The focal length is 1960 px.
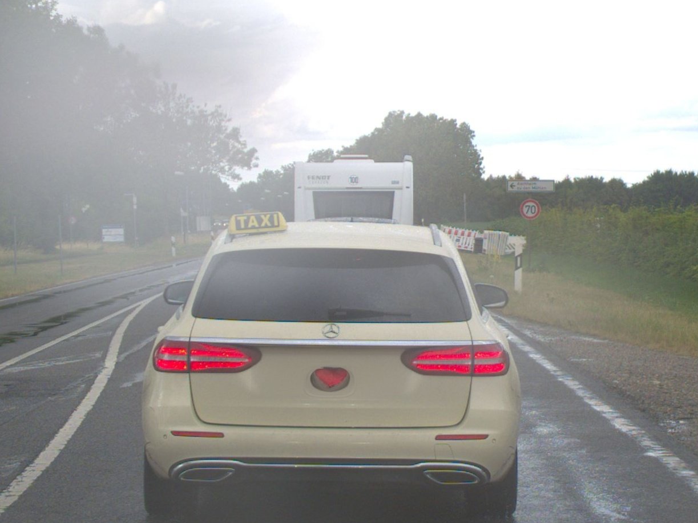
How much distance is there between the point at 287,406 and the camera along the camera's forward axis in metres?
8.68

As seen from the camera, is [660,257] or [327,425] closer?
[327,425]

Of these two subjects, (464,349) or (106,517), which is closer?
(464,349)

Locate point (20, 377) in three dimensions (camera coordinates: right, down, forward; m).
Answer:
(-3.13, 1.09, 18.63)

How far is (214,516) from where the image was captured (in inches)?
341

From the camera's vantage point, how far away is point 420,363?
8664 mm

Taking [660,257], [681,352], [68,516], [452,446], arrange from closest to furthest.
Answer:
[452,446], [68,516], [681,352], [660,257]

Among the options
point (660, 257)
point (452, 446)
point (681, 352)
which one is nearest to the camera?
point (452, 446)

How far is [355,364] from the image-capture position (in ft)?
28.6

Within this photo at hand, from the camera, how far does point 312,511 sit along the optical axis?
8.65 meters

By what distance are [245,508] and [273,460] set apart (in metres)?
0.25

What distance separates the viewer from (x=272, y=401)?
28.4 feet

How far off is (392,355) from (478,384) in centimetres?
40

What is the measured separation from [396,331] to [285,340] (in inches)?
19.4

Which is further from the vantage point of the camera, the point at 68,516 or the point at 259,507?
the point at 68,516

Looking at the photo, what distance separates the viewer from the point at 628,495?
34.3 feet

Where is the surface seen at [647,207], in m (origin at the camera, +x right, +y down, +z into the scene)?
(8.26, -1.47, 54.00)

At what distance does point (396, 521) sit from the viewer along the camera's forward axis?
8.59m

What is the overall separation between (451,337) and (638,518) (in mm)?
1825

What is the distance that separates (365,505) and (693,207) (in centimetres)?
4002

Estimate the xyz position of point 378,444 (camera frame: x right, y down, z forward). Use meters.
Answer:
(0.13, 0.80, 8.65)

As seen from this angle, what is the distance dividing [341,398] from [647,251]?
150ft

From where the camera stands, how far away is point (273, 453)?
8611 millimetres
